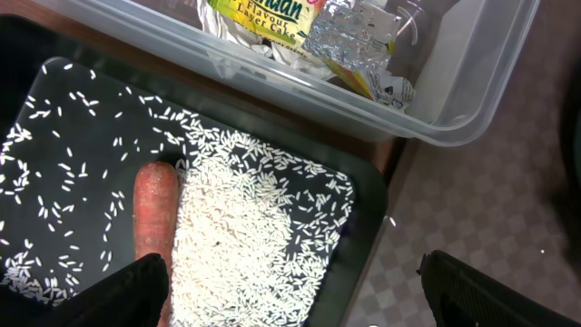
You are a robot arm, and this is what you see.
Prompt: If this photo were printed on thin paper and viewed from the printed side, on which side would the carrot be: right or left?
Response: left

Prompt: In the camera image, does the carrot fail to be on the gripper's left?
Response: no

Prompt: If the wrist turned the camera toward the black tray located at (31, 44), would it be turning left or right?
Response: left

